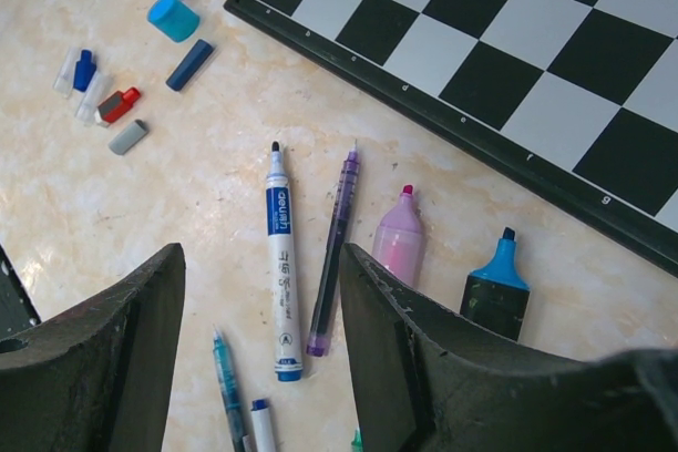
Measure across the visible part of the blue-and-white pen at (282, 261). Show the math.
Physical span: about 13.8 cm
Endpoints: (277, 142), (289, 381)
Span in the image = sqrt((289 - 277)^2 + (381 - 142)^2) = 239 px
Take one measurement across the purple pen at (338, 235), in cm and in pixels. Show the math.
Physical span: about 12.2 cm
Endpoints: (316, 356), (355, 142)
Span in the image = sqrt((355 - 316)^2 + (356 - 142)^2) = 218 px
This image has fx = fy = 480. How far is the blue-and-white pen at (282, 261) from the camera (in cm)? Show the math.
Distance from the camera = focal length * physical span / span in the image = 480 * 13.8 / 239 = 27.7 cm
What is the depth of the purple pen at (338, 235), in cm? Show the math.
Distance from the camera = focal length * physical span / span in the image = 480 * 12.2 / 218 = 26.9 cm
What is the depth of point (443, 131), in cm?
24.2
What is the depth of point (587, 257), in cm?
22.1
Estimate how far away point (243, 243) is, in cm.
30.2
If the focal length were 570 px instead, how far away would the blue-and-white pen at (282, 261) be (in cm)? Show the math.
Distance from the camera = focal length * physical span / span in the image = 570 * 13.8 / 239 = 32.9 cm
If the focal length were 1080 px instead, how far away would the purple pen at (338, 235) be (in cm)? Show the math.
Distance from the camera = focal length * physical span / span in the image = 1080 * 12.2 / 218 = 60.4 cm
